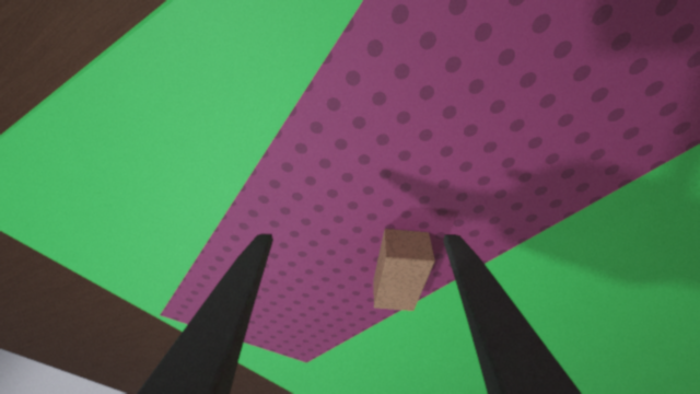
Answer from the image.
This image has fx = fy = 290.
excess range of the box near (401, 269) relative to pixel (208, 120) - 41 millimetres
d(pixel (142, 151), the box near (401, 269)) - 216 millimetres
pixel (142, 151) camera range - 213 millimetres
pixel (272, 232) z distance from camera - 262 millimetres
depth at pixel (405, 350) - 411 millimetres
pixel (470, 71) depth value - 166 millimetres
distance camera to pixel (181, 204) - 246 millimetres
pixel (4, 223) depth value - 273 millimetres
